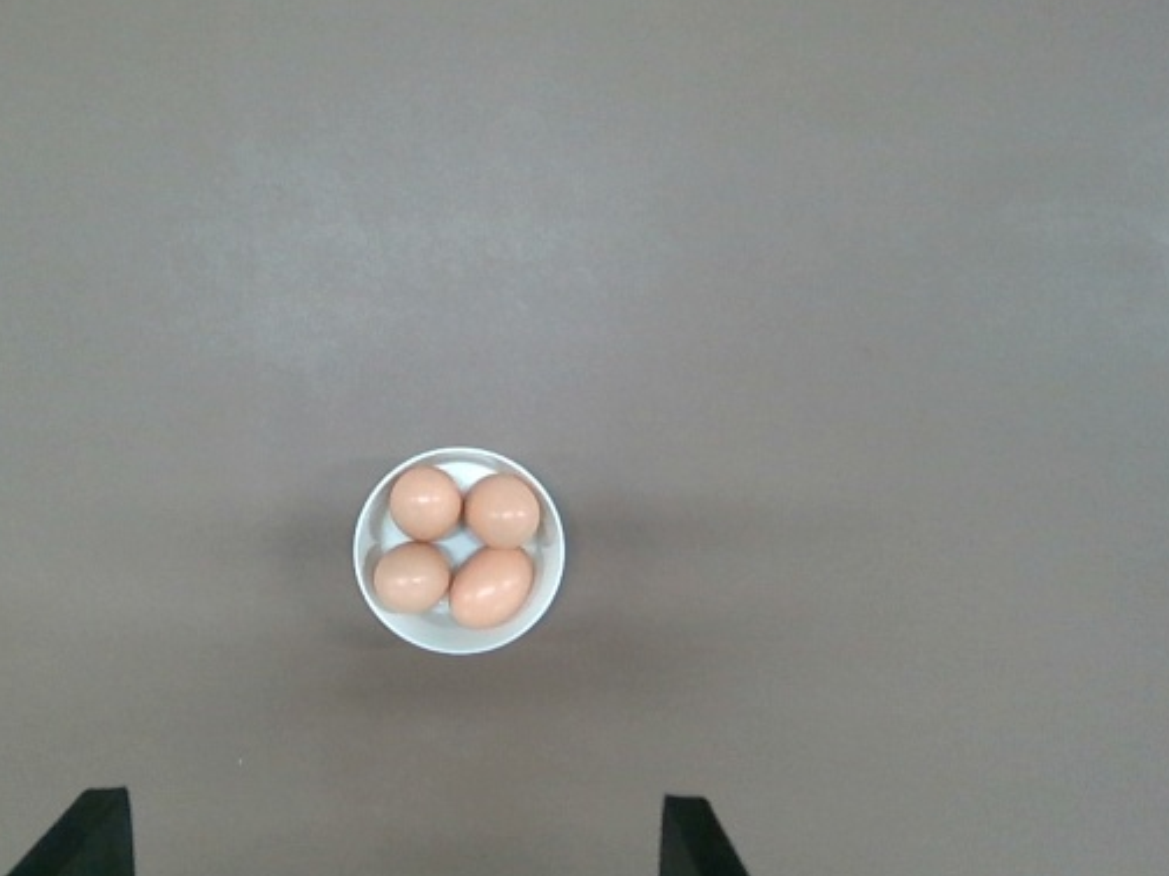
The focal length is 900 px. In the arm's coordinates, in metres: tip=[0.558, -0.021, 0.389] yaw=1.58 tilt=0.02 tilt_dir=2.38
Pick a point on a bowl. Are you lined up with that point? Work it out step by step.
Bowl: at (435, 628)
Where the gripper would land: (431, 529)
Gap right in the picture ≈ 0.001 m
Gap up in the picture ≈ -0.061 m
Picture right, in the arm's axes = (cos(yaw), sin(yaw)) = (cos(1.58), sin(1.58)) = (-0.009, 1.000)
Picture up, in the arm's axes = (-sin(yaw), cos(yaw)) = (-1.000, -0.009)
Move = gap right × picture right + gap up × picture up = 0.001 × (-0.009, 1.000) + (-0.061) × (-1.000, -0.009) = (0.061, 0.002) m
Goal = tip + move = (0.558, -0.021) + (0.061, 0.002) = (0.619, -0.019) m
Distance to move = √(0.061² + 0.002²) = 0.061 m
Lined up (within 0.02 m)? 0.061 ≥ 0.02, so no
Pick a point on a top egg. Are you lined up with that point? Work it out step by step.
Top egg: at (424, 496)
Where the gripper would land: (431, 529)
Gap right in the picture ≈ -0.004 m
Gap up in the picture ≈ 0.019 m
Picture right, in the arm's axes = (cos(yaw), sin(yaw)) = (cos(1.58), sin(1.58)) = (-0.009, 1.000)
Picture up, in the arm's axes = (-sin(yaw), cos(yaw)) = (-1.000, -0.009)
Move = gap right × picture right + gap up × picture up = -0.004 × (-0.009, 1.000) + 0.019 × (-1.000, -0.009) = (-0.019, -0.004) m
Goal = tip + move = (0.558, -0.021) + (-0.019, -0.004) = (0.539, -0.025) m
Distance to move = √((-0.019)² + (-0.004)²) = 0.019 m
Lined up (within 0.02 m)? 0.019 < 0.02, so yes
